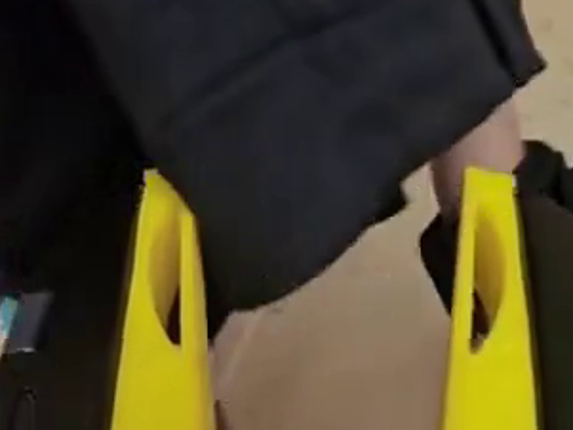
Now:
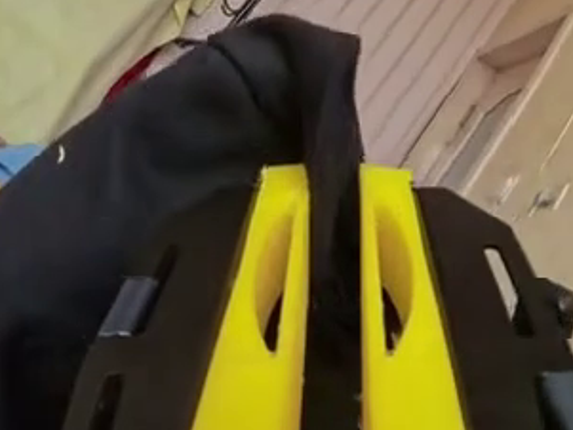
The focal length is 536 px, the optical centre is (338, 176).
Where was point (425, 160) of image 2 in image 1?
hidden
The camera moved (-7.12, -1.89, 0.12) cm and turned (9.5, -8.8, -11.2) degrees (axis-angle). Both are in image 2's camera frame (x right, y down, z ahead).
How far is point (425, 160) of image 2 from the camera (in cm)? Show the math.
In image 1: hidden, so can't triangulate
Depth ≈ 268.0 cm
